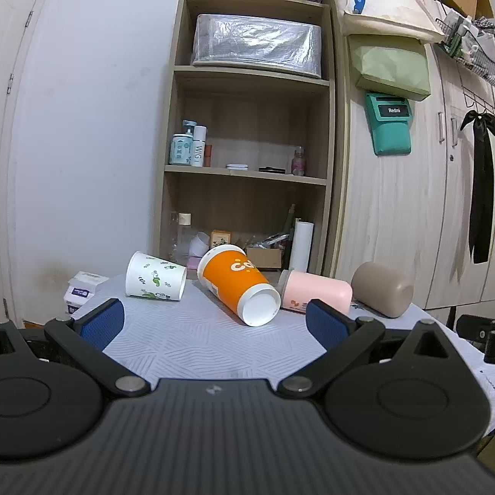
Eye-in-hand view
Operator: Mirror the photo across its vertical centre line. From the white leaf-printed paper cup near <155, 281>, which way is the orange paper cup near <235, 284> now, right or left?
Robot: left
Operator: If the image were rotated 180 degrees, which side of the white leaf-printed paper cup near <155, 281> would the taupe rounded cup near <384, 288> be on, left or right?
Robot: left
Operator: Which side of the orange paper cup near <235, 284>, right or left in the image, would need padding to protect it from a sideways knock against the pink plastic cup near <317, 291>?
Robot: right
